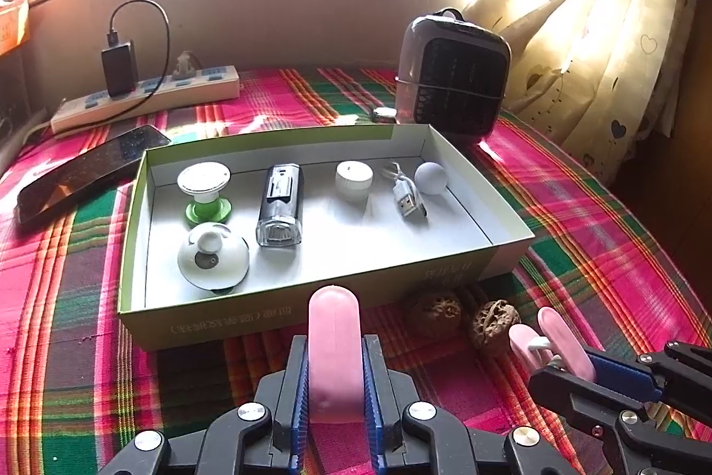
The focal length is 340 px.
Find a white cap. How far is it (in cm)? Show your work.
Location: (353, 180)
Endpoints: (335, 180), (371, 180)
Size in pixels = 371 - 335 = 36 px
Real size ≈ 2.6 cm
Distance = focal length * real size / size in pixels = 340 * 2.6 / 36 = 24.6 cm
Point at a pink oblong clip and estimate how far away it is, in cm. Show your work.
Location: (334, 320)
Endpoints: (334, 285), (336, 423)
Size in pixels = sqrt((336 - 334)^2 + (423 - 285)^2) = 138 px
Real size ≈ 4.7 cm
Distance = focal length * real size / size in pixels = 340 * 4.7 / 138 = 11.6 cm
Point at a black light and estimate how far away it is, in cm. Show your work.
Location: (282, 204)
Endpoints: (261, 206), (299, 206)
Size in pixels = 299 - 261 = 38 px
Real size ≈ 2.4 cm
Distance = focal length * real size / size in pixels = 340 * 2.4 / 38 = 21.5 cm
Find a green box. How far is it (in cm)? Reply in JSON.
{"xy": [279, 315], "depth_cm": 16.1}
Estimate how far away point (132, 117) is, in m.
0.334
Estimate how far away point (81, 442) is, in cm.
11.3
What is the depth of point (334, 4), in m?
0.441
